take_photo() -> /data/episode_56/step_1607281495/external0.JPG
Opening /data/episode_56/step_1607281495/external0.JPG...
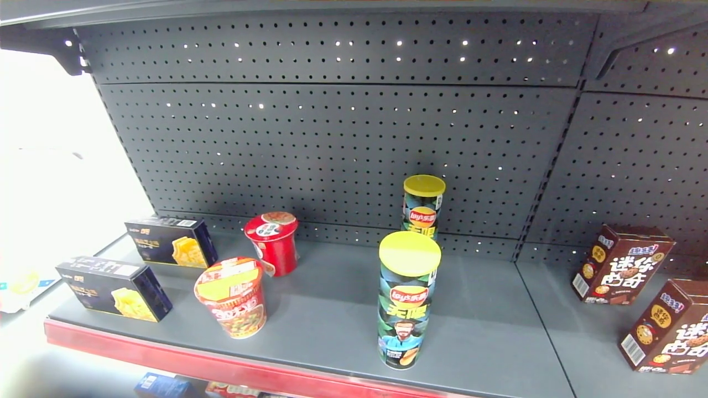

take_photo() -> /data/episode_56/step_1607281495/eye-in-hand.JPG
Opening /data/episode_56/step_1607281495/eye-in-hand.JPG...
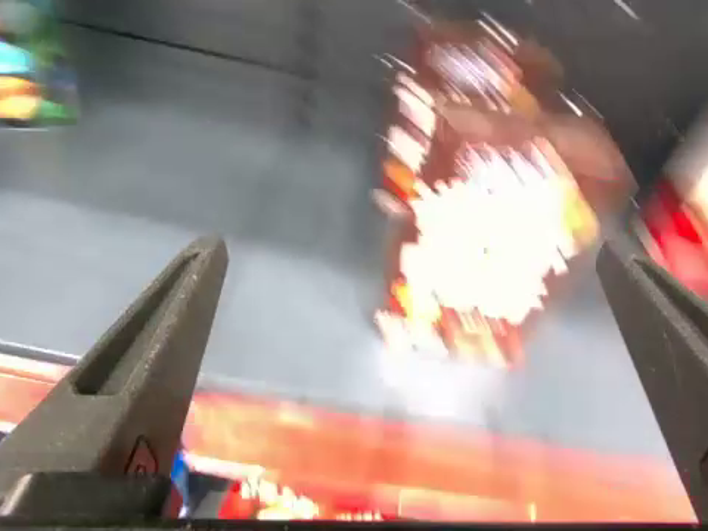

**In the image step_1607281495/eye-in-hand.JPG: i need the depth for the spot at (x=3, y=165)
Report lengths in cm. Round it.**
38

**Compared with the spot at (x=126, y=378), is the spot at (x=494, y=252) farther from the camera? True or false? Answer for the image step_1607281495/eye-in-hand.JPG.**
true

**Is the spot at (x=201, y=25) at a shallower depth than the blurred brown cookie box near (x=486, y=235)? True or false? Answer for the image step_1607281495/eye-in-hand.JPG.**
false

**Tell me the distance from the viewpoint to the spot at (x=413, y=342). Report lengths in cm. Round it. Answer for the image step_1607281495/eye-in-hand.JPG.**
31

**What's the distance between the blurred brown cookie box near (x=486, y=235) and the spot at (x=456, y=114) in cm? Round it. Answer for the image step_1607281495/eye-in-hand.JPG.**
7

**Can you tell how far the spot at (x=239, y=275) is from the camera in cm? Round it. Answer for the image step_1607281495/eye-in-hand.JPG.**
33

